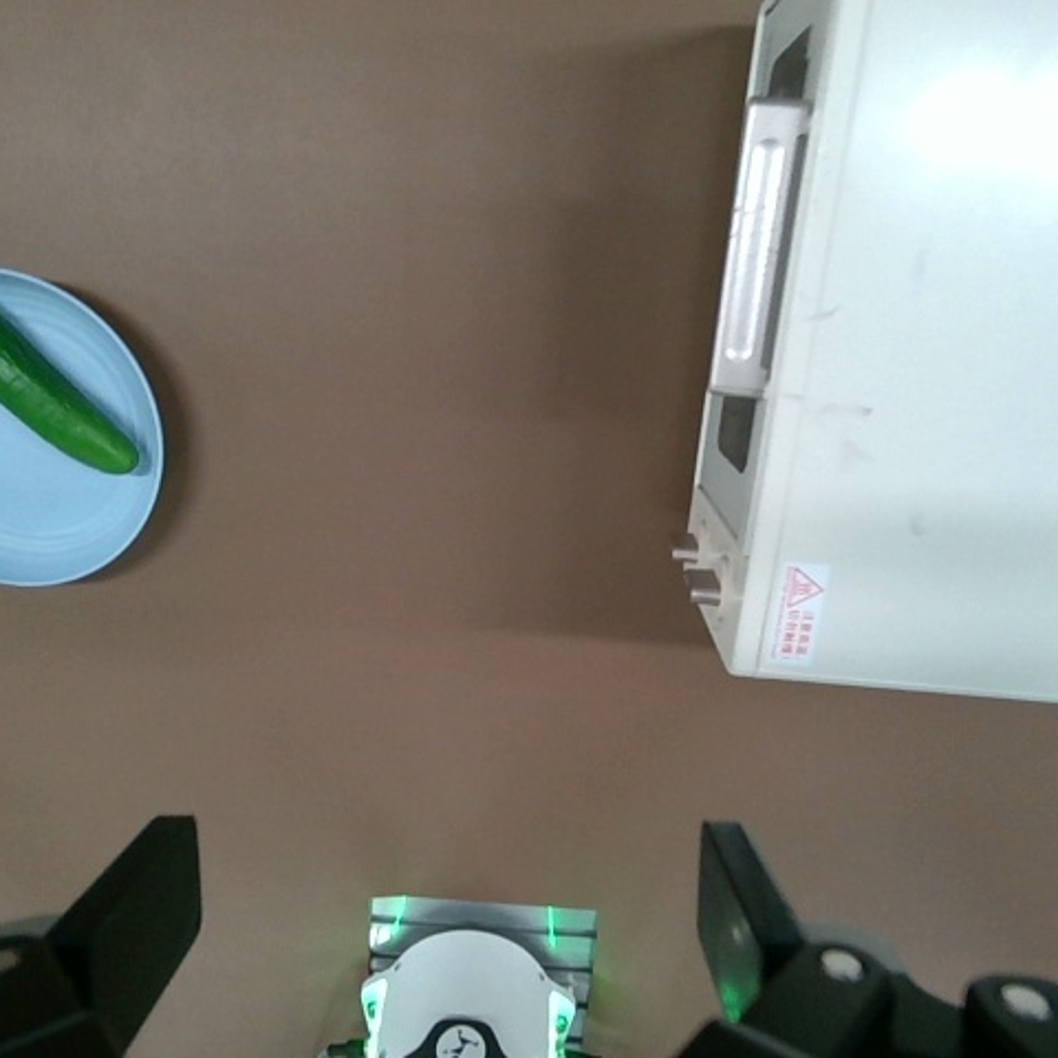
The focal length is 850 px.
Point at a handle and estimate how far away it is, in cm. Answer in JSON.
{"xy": [776, 122], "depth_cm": 38.0}
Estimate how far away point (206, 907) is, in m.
0.74
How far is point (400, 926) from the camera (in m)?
0.74
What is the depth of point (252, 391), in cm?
60.6
